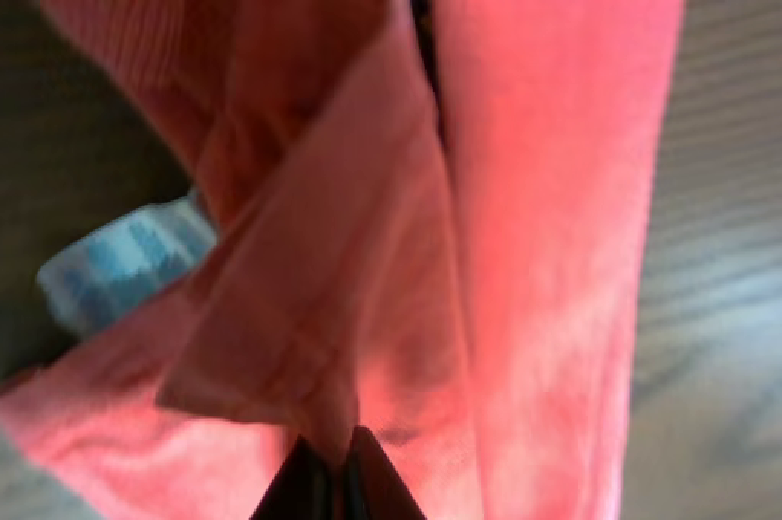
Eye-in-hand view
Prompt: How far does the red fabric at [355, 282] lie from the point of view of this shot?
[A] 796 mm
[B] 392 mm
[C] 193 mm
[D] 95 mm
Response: [D] 95 mm

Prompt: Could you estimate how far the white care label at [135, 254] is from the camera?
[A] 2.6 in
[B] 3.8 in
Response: [B] 3.8 in

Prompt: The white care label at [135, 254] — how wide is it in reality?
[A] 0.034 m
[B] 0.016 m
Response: [B] 0.016 m

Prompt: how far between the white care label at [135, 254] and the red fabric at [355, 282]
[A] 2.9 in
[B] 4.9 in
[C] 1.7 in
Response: [C] 1.7 in

